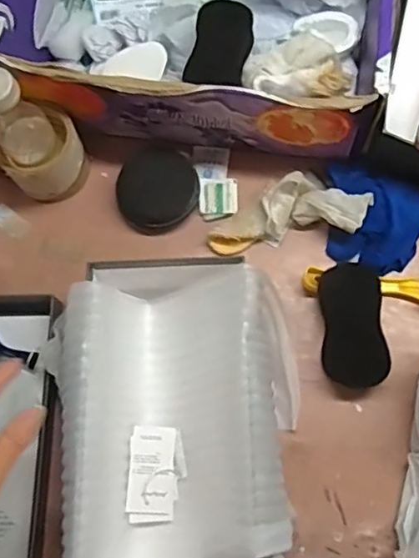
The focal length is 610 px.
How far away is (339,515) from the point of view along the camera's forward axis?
618 millimetres

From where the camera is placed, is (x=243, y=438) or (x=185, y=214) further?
(x=185, y=214)

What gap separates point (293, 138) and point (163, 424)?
1.099 ft

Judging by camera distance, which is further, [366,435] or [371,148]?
[371,148]

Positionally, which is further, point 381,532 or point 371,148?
point 371,148

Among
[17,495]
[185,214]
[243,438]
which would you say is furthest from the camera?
[185,214]

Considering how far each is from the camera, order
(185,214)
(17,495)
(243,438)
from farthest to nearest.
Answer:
(185,214)
(17,495)
(243,438)

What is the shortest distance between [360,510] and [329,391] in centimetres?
11.9

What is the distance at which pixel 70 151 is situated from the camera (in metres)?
0.671

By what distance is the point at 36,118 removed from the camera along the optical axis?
648 millimetres

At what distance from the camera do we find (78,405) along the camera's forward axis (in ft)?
1.865

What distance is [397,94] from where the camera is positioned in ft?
2.122

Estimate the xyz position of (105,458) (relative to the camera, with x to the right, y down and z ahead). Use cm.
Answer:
(-9.6, 16.7, 58.7)

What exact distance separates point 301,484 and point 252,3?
0.540 m

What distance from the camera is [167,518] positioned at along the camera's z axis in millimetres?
605

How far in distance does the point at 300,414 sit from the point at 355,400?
0.061m

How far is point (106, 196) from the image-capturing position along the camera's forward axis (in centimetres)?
71.7

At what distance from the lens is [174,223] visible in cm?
70.9

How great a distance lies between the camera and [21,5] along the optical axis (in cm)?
65.3

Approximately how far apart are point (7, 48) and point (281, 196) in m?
0.327

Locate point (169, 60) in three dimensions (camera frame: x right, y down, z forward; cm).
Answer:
(-4.7, -25.7, 71.3)

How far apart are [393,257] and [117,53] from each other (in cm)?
39.7

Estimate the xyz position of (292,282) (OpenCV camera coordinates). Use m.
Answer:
(0.093, 0.004, 0.683)
